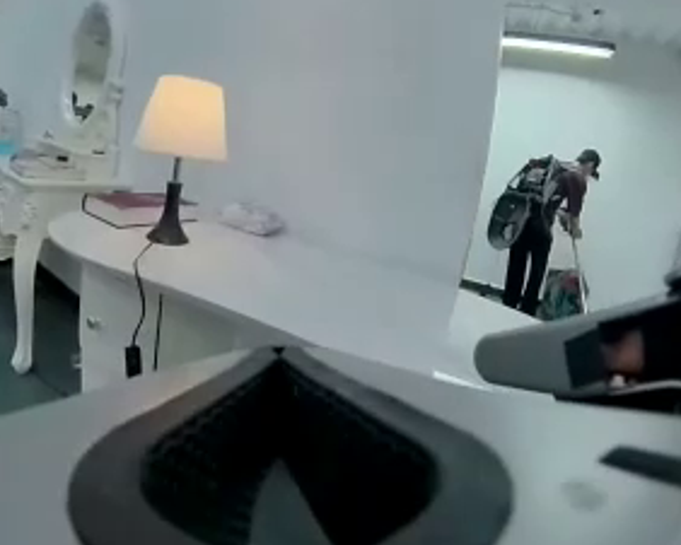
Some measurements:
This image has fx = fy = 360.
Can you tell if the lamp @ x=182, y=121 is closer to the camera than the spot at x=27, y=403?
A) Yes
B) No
A)
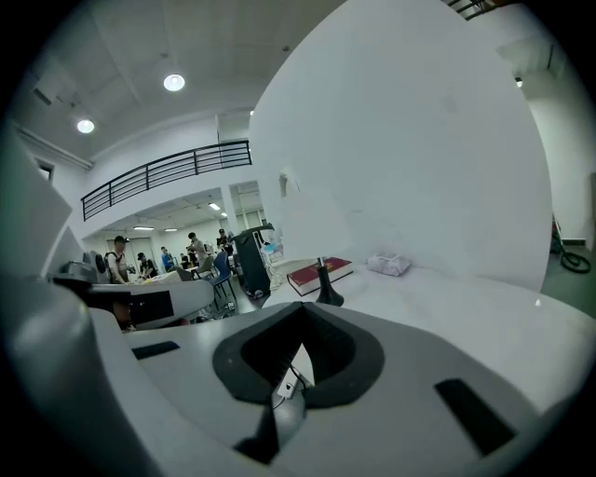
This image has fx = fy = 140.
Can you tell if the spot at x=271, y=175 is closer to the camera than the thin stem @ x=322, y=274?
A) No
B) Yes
A)
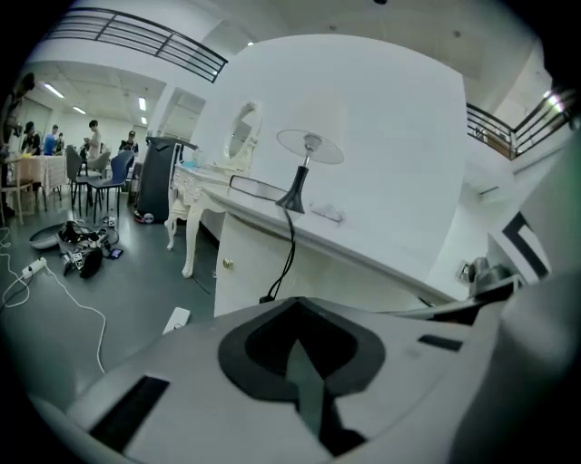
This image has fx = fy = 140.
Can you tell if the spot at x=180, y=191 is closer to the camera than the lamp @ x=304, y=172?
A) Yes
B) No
B)
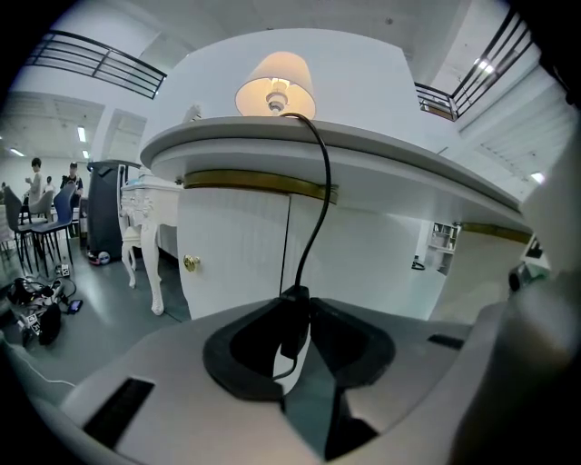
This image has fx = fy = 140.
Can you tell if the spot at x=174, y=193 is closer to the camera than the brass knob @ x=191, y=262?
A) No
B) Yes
A)
